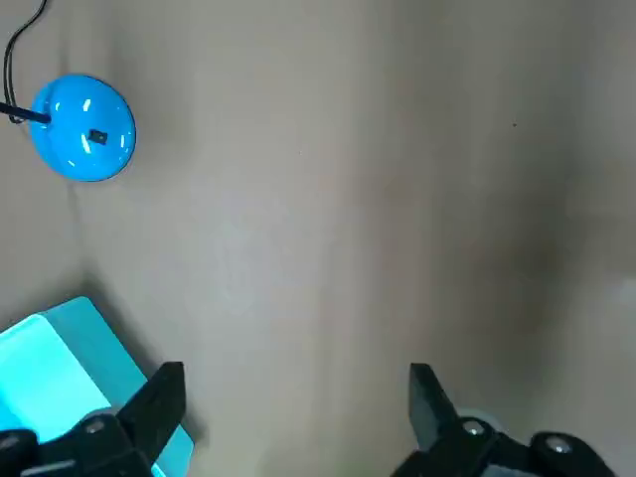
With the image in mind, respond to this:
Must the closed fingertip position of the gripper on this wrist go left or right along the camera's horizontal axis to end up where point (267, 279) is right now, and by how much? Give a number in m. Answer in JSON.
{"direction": "left", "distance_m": 0.069}

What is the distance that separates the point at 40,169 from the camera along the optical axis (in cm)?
54.6

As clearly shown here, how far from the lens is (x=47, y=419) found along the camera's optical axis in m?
0.614

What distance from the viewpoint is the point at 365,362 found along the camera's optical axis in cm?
60.1

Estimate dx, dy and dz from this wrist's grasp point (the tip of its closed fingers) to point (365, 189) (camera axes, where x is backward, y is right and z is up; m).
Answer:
(-0.392, 0.073, 0.128)

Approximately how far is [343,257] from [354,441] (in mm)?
311

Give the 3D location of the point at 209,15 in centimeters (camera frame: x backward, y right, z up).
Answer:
(-50.5, -14.6, 30.2)

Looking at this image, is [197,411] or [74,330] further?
[197,411]

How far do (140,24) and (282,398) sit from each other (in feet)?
1.899

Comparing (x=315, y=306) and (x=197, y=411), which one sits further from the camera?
(x=197, y=411)

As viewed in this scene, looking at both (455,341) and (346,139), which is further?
(455,341)

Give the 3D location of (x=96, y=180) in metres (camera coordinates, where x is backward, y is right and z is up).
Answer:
(-0.541, -0.315, 0.090)

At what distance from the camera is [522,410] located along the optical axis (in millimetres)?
616

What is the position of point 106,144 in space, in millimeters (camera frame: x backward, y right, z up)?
(-522, -290, 136)

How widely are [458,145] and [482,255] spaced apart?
16.4 cm

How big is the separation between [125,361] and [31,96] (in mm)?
397

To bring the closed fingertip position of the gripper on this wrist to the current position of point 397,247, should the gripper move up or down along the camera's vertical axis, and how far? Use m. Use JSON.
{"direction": "up", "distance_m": 0.045}

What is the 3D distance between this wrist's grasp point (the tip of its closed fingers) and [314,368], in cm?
47.0

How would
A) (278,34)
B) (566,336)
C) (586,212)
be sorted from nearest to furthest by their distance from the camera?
(278,34) → (586,212) → (566,336)

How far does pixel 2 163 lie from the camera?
54.4 cm

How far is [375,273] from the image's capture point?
1.878 feet

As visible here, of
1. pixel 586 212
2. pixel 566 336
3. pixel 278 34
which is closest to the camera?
pixel 278 34

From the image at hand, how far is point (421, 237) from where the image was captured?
0.561 m

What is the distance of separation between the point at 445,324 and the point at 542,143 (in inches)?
11.54

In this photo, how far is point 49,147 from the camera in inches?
20.53

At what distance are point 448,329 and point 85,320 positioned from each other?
535 millimetres

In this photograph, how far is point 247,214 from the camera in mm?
557
